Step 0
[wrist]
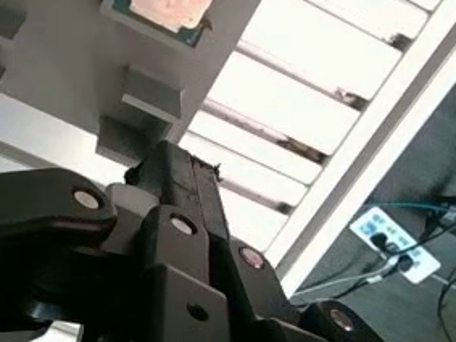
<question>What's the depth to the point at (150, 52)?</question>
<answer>35 cm</answer>
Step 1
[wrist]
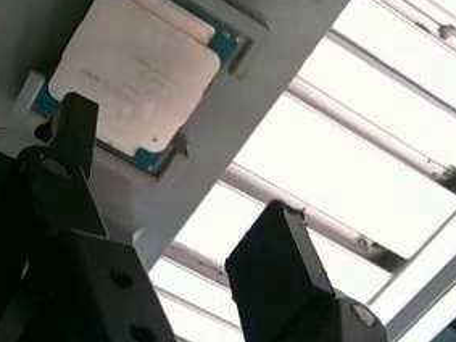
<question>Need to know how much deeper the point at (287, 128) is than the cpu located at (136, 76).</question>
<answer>4 cm</answer>
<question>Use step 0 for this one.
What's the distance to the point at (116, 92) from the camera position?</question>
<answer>36 cm</answer>
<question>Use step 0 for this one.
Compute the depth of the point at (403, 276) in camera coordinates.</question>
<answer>151 cm</answer>
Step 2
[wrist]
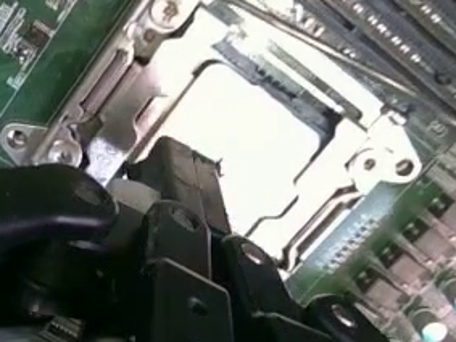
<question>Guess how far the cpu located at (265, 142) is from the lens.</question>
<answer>18 cm</answer>
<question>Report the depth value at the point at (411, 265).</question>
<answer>20 cm</answer>
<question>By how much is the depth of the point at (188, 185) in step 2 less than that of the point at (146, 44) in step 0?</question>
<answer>21 cm</answer>
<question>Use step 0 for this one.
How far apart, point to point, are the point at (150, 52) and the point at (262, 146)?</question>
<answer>9 cm</answer>
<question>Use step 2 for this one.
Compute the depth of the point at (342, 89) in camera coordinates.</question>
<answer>18 cm</answer>
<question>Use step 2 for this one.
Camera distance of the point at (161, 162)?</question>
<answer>15 cm</answer>
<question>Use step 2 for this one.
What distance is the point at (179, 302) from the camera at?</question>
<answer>9 cm</answer>
